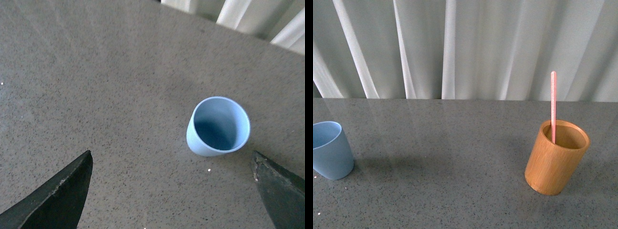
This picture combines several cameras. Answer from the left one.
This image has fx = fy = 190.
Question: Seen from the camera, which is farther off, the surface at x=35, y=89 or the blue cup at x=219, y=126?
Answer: the surface at x=35, y=89

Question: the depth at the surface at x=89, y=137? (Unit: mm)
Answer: 342 millimetres

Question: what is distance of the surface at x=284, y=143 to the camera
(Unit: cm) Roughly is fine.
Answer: 34 centimetres

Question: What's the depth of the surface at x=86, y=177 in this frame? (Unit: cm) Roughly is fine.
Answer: 9 centimetres

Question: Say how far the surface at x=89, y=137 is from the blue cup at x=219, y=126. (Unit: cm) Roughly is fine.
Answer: 23 centimetres

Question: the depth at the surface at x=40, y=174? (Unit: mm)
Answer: 317 millimetres

